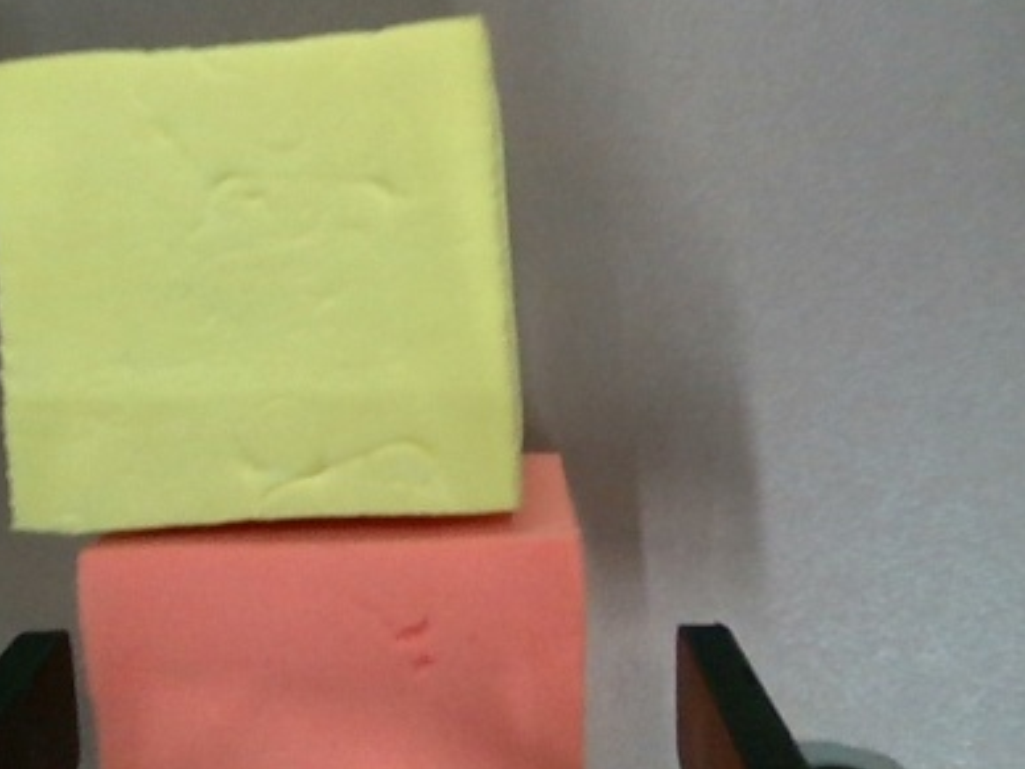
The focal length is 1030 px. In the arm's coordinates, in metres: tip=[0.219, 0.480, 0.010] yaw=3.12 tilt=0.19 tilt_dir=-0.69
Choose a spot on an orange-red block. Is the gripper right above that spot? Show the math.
Orange-red block: at (347, 712)
Where the gripper would land: (376, 641)
Gap right in the image ≈ 0.004 m
Gap up in the image ≈ 0.005 m (as if seen from straight overhead; perspective puts the point's pixel below the landing spot)
Image right, in the arm's axes = (cos(yaw), sin(yaw)) = (cos(3.12), sin(3.12)) = (-1.000, 0.022)
Image up, in the arm's axes = (-sin(yaw), cos(yaw)) = (-0.022, -1.000)
Move = gap right × image right + gap up × image up = 0.004 × (-1.000, 0.022) + 0.005 × (-0.022, -1.000) = (-0.004, -0.005) m
Goal = tip + move = (0.219, 0.480) + (-0.004, -0.005) = (0.215, 0.475) m
Length of the move = √((-0.004)² + (-0.005)²) = 0.006 m
Lined up (within 0.02 m)? 0.006 < 0.02, so yes
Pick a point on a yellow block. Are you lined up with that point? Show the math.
Yellow block: at (252, 281)
Where the gripper would land: (376, 641)
Gap right in the image ≈ -0.006 m
Gap up in the image ≈ 0.058 m
Image right, in the arm's axes = (cos(yaw), sin(yaw)) = (cos(3.12), sin(3.12)) = (-1.000, 0.022)
Image up, in the arm's axes = (-sin(yaw), cos(yaw)) = (-0.022, -1.000)
Move = gap right × image right + gap up × image up = -0.006 × (-1.000, 0.022) + 0.058 × (-0.022, -1.000) = (0.005, -0.058) m
Goal = tip + move = (0.219, 0.480) + (0.005, -0.058) = (0.224, 0.422) m
Length of the move = √(0.005² + (-0.058)²) = 0.058 m
Lined up (within 0.02 m)? 0.058 ≥ 0.02, so no
